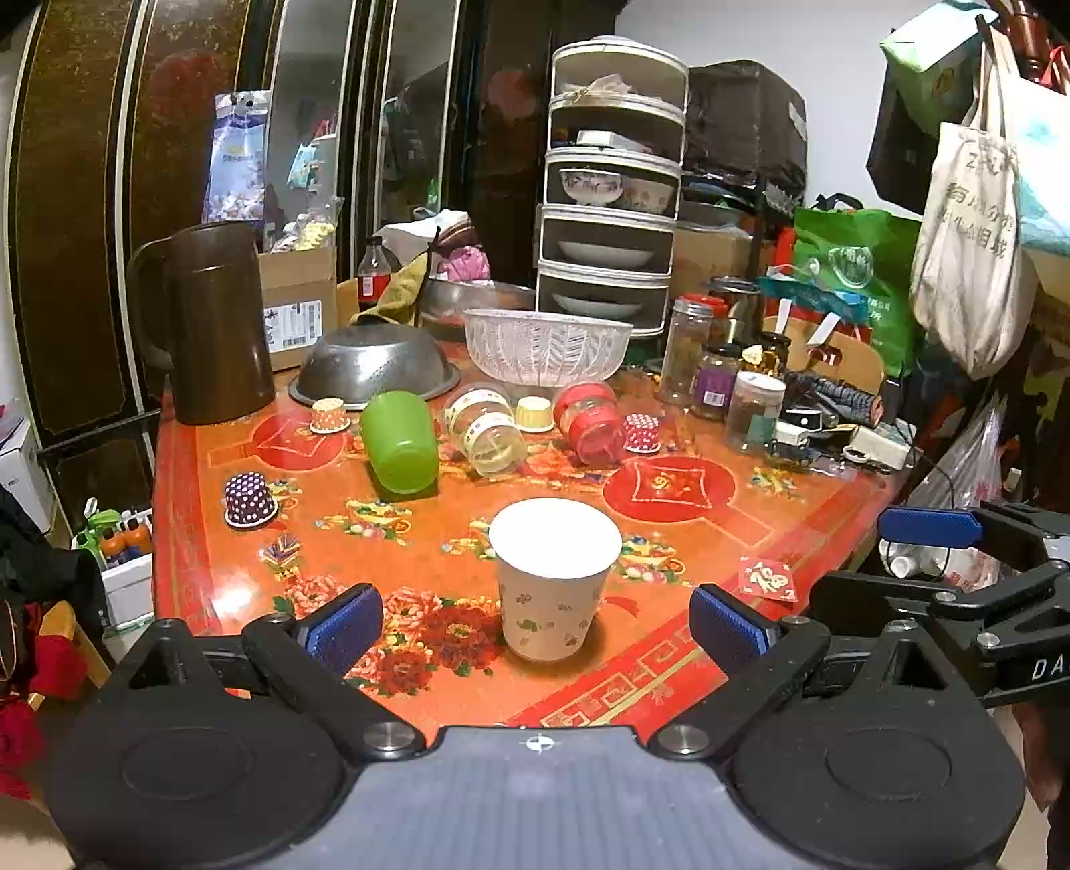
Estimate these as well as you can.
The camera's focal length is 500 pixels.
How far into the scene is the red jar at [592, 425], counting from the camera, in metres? around 0.48 metres
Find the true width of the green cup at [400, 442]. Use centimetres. around 7 centimetres
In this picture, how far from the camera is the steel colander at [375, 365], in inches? around 24 inches
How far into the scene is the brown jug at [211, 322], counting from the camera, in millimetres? around 504 millimetres
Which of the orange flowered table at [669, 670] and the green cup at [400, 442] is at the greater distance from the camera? the green cup
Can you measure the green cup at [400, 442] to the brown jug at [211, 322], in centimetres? around 35 centimetres
